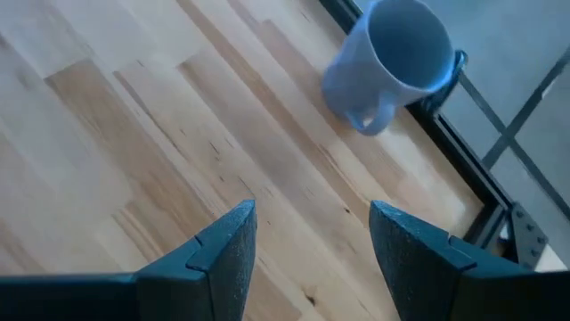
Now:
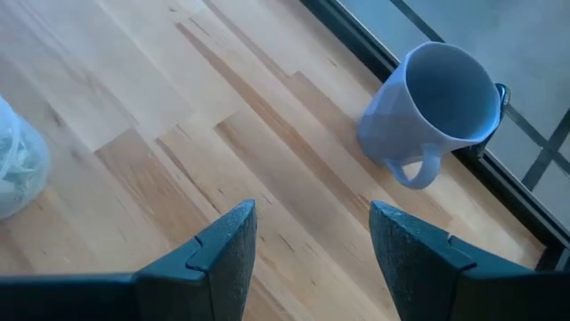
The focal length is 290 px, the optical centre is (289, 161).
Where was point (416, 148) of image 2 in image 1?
[373, 96]
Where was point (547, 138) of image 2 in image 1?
[505, 123]
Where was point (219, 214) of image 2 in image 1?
[179, 153]
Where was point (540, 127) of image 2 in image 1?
[498, 110]
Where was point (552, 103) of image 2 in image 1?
[514, 92]
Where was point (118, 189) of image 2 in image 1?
[71, 120]
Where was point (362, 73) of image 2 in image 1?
[333, 28]
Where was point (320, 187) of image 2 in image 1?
[282, 135]
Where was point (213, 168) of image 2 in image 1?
[174, 107]
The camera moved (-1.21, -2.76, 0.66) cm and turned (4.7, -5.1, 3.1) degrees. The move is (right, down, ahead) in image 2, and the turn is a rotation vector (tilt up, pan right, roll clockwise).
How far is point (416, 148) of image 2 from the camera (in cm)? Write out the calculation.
Match in image 1: (373, 96)
Lens distortion: small
Without the rotation = (373, 96) rotated by (-4.7, 5.1, -3.1) degrees = (397, 114)
Parallax in y = 114 - 148 = -34 px
Pixels from centre = 114 - 161 = -47 px
Depth = (focal length * move down - pixels from centre * move ahead) / parallax = (290 * (-2.76) - (-47) * 0.66) / (-34) = (-800.4 - (-31.02)) / (-34) = -769.38 / (-34) = 22.6 cm
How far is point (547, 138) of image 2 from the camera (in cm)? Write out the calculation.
Match in image 1: (505, 123)
Lens distortion: small
Without the rotation = (505, 123) rotated by (-4.7, 5.1, -3.1) degrees = (544, 132)
Parallax in y = 132 - 138 = -6 px, too small to triangulate
Depth by eye ~ 163.3 cm
